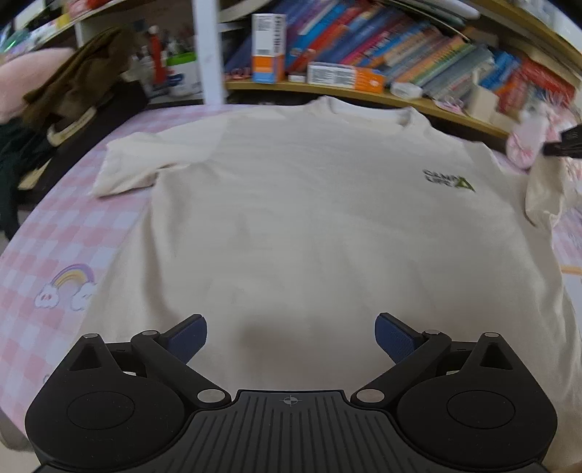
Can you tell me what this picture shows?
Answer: A cream t-shirt lies on a table with a pink checked cover, with a black gripper in the foreground and a row of books behind.
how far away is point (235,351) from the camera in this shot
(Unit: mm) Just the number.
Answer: 169
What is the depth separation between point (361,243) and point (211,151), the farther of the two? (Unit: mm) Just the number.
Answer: 103
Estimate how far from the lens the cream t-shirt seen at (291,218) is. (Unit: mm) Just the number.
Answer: 252
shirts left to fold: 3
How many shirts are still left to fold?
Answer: There are 3 shirts left to fold.
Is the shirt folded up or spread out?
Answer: The shirt is spread out mostly flat.
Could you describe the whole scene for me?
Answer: A pale t-shirt covers most of a table dressed in a pink checked cloth with a rainbow design. Behind it is a shelf packed with colourful books and small boxes, and dark clothing is piled off to the left. The two black fingers of a gripper reach in from the bottom edge.
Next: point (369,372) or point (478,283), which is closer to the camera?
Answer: point (369,372)
